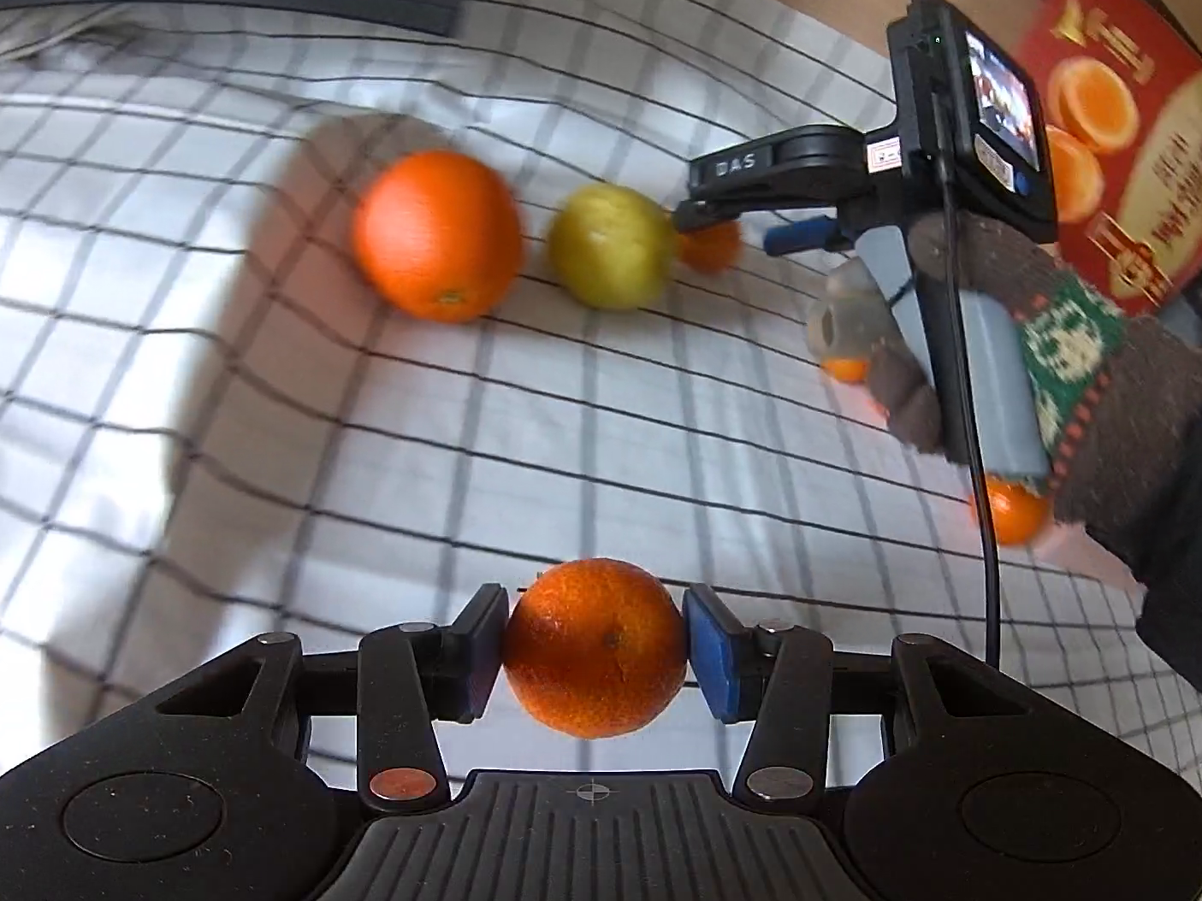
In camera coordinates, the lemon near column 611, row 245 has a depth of 275 mm.
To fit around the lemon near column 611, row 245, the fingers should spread 59 mm.
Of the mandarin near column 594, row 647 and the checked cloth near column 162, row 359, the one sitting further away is the checked cloth.
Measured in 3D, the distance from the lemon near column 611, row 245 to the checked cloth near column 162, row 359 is 190 mm.
